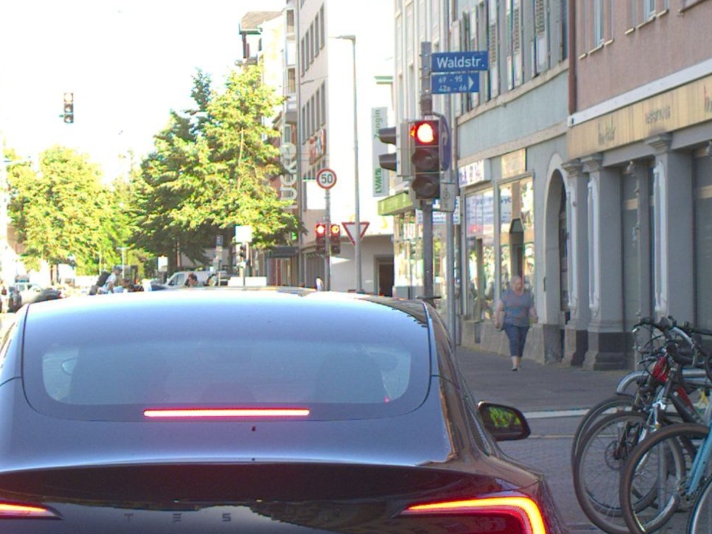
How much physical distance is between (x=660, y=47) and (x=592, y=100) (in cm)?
521

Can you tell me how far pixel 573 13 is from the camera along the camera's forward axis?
42.4 meters

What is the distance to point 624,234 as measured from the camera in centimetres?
3755

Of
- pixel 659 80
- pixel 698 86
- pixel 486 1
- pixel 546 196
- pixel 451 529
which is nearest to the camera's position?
pixel 451 529

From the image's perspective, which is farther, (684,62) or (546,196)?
(546,196)

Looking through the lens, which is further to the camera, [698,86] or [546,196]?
[546,196]

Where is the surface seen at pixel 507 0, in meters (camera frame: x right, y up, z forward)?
(3.01, 5.28, 50.06)

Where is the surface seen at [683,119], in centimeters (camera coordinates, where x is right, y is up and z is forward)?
(423, 191, 3271)

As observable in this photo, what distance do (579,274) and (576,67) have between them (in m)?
3.78

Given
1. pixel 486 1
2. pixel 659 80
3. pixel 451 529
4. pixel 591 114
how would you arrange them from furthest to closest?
pixel 486 1 > pixel 591 114 > pixel 659 80 > pixel 451 529

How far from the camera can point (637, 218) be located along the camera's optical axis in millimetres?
37549

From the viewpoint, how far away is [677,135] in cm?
3274

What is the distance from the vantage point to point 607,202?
129ft

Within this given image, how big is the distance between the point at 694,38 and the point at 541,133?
13.7 meters

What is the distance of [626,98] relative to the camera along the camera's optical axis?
123 feet

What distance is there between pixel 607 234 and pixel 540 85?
24.1 feet

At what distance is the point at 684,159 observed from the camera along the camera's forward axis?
3295 cm

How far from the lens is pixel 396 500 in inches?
229

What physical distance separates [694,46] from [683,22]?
2.33 ft

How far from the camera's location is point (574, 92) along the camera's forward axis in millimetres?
42284

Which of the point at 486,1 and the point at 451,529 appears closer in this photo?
the point at 451,529

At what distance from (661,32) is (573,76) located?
7.69 meters

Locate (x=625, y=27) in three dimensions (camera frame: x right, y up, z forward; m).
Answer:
(4.08, 3.61, 38.23)
